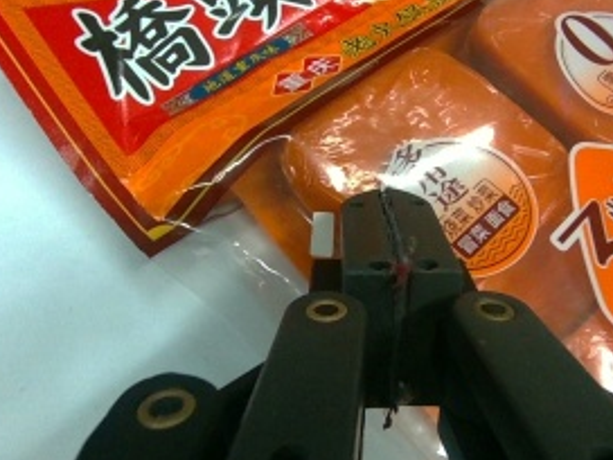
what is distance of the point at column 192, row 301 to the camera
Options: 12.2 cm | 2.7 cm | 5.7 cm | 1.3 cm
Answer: 12.2 cm
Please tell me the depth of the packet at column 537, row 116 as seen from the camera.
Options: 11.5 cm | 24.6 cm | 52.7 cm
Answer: 11.5 cm
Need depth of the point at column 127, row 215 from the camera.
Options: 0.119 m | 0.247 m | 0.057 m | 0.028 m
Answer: 0.119 m
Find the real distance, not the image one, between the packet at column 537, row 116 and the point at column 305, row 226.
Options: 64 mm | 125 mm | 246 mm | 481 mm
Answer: 64 mm
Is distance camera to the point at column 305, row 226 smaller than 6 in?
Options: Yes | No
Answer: Yes
